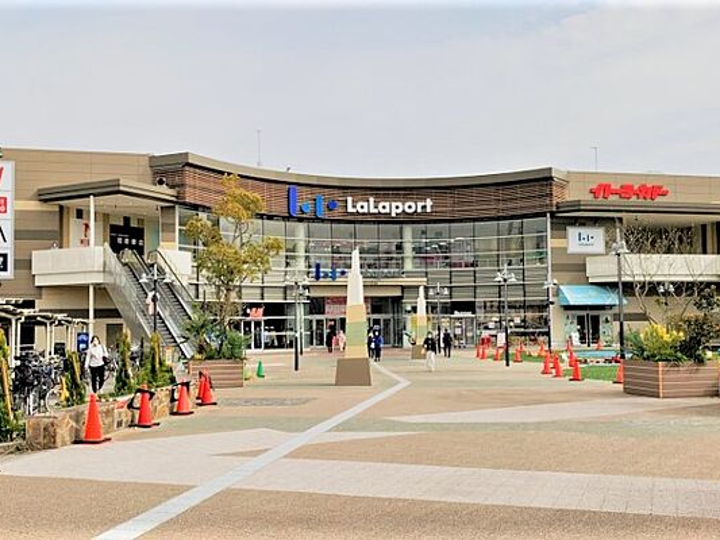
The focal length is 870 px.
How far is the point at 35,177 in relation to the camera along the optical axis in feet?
142

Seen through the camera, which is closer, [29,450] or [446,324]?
[29,450]

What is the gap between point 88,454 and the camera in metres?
12.2

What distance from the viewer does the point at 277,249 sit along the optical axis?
29.2 m

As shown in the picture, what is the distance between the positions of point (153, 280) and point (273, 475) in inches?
1085

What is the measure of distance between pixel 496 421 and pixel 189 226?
17104 mm

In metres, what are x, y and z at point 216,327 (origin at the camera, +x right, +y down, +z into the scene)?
(-4.38, 1.76, 26.50)

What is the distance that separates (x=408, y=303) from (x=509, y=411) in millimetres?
41038

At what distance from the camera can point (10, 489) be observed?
9.54 m

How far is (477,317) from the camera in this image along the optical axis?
188 feet

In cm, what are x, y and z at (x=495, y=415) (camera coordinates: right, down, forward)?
(253, 272, 1621)

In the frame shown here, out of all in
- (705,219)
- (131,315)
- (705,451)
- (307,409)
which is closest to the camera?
(705,451)

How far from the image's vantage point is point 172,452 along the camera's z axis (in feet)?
39.9

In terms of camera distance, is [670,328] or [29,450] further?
[670,328]

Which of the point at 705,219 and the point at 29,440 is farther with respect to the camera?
the point at 705,219

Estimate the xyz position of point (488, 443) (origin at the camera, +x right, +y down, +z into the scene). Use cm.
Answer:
(184, 250, 1246)

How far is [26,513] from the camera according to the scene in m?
8.30

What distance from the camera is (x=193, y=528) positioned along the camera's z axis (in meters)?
7.59

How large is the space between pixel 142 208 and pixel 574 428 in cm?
3614

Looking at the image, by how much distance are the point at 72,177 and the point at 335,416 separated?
31932 millimetres

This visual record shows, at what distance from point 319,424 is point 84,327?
1148 inches

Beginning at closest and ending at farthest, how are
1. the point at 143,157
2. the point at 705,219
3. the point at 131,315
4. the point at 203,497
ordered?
the point at 203,497
the point at 131,315
the point at 143,157
the point at 705,219

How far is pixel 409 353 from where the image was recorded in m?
50.2
